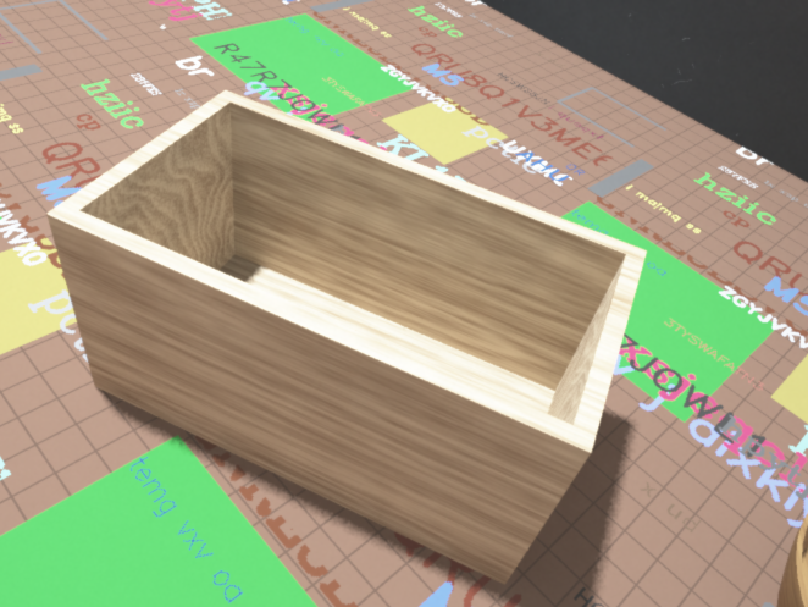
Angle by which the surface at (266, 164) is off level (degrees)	90
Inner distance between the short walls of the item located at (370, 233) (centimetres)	16.6
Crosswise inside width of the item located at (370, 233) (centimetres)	8.6
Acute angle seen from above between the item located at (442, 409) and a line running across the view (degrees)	23
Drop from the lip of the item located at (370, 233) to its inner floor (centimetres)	8.2
